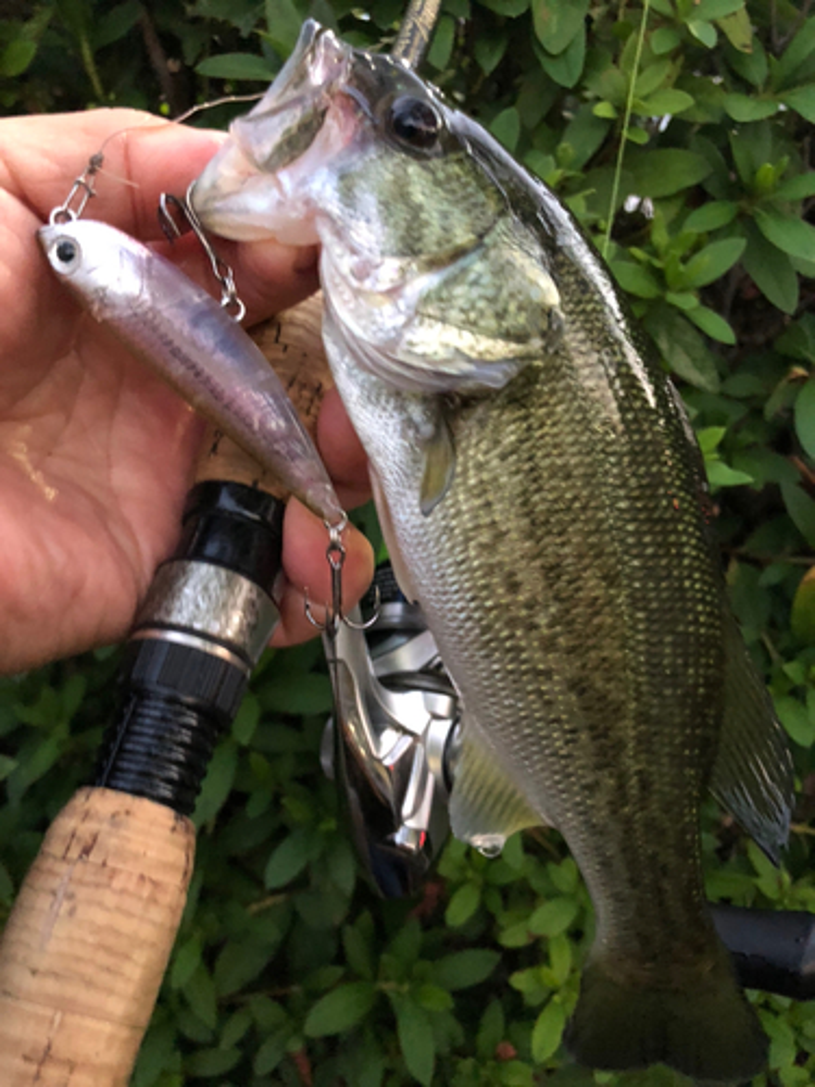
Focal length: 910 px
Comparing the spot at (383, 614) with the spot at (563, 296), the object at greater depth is the spot at (383, 614).
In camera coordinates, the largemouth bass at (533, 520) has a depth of 17 cm.
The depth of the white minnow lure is 16 cm.
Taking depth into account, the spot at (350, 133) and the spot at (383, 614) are 13 cm apart.
